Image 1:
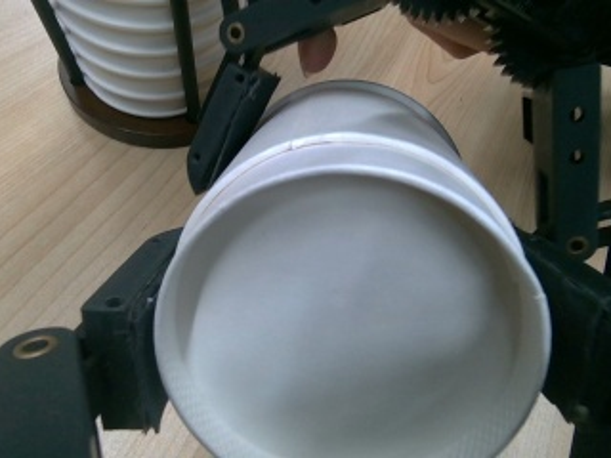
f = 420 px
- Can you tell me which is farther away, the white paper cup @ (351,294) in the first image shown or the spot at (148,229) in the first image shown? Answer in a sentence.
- My answer is the spot at (148,229) in the first image shown.
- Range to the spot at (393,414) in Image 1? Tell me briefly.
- Around 7.2 cm.
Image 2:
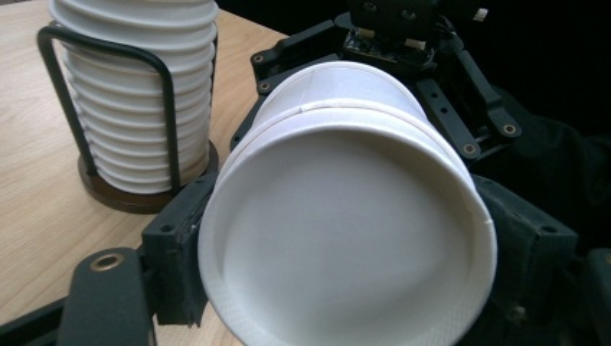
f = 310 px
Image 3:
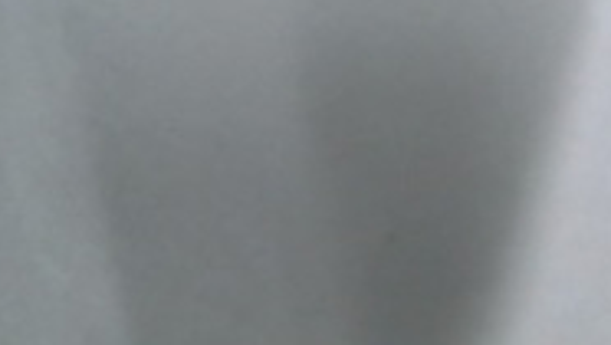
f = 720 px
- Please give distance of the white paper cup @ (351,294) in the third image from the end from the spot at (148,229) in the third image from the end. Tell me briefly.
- Looks like 15.3 cm.
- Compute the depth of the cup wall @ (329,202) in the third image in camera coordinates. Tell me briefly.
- 5.0 cm, roughly.
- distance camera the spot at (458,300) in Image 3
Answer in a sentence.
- The spot at (458,300) in Image 3 sits about 5.2 cm away.
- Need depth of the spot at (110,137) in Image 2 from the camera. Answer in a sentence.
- It's roughly 20.2 cm from the lens.
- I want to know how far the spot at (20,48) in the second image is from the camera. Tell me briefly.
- About 34.8 cm.
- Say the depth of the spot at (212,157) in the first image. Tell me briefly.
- About 12.0 cm.
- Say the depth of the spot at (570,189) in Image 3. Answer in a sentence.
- I'd estimate 5.3 cm.
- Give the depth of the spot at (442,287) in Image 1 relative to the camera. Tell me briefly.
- Roughly 6.5 cm.
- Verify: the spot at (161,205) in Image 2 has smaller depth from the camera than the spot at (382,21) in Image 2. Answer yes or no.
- No.
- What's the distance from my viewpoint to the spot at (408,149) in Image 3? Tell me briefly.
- Around 4.9 cm.
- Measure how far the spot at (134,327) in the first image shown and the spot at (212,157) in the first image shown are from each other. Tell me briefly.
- Straight line: 6.4 cm.
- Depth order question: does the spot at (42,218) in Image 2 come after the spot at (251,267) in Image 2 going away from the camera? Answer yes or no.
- Yes.
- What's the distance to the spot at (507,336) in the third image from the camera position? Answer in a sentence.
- That's 5.4 cm.
